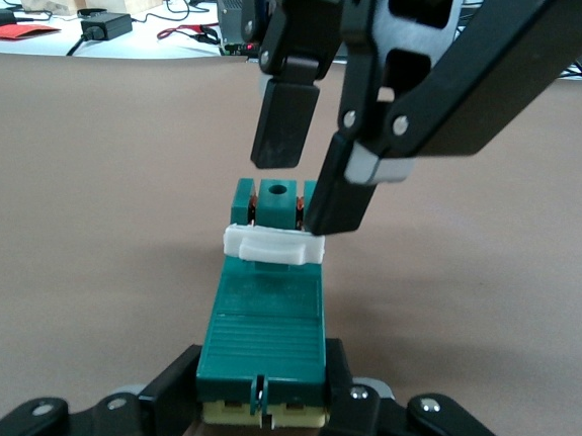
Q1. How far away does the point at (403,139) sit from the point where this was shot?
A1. Estimated at 10.7 cm.

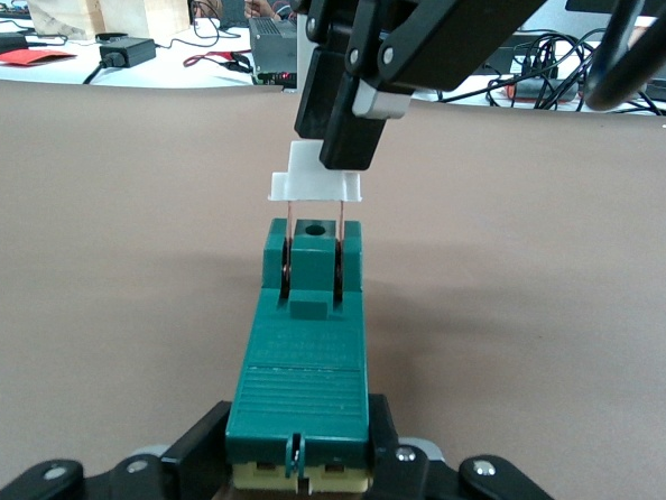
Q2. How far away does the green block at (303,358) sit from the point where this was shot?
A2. Estimated at 14.5 cm.

